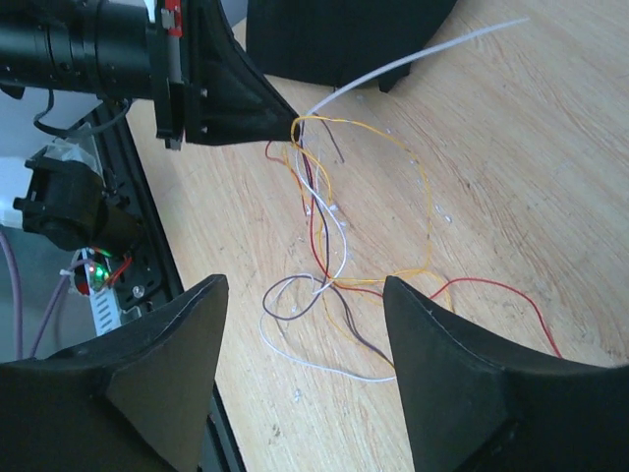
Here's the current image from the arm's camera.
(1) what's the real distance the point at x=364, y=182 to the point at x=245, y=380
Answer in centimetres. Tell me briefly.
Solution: I'd say 25.0 centimeters.
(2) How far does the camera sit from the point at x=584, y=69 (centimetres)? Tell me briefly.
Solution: Roughly 39.2 centimeters from the viewpoint.
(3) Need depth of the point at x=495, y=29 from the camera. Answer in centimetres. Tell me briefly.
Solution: I'd say 44.7 centimeters.
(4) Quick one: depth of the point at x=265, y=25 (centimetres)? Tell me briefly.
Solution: 51.1 centimeters, roughly.
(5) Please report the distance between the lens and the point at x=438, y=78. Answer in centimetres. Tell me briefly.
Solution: Close to 45.1 centimeters.
